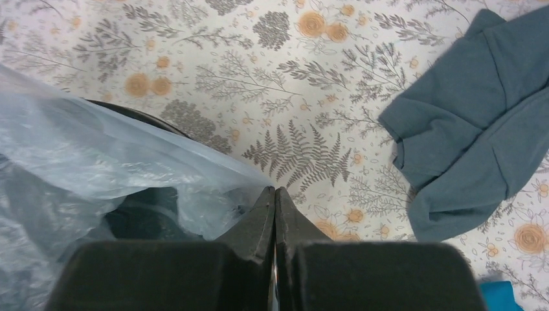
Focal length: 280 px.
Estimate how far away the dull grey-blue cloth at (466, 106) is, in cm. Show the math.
Actual size ≈ 18.5 cm
Opposite edges: (428, 70), (533, 172)
Size in the image = √((533 − 428)² + (172 − 70)²) = 146 px
Distance from the camera = focal length × actual size ÷ size in the image = 280 × 18.5 ÷ 146 = 35.5 cm
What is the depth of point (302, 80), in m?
0.417
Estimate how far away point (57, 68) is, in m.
0.455
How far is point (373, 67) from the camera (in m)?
0.409
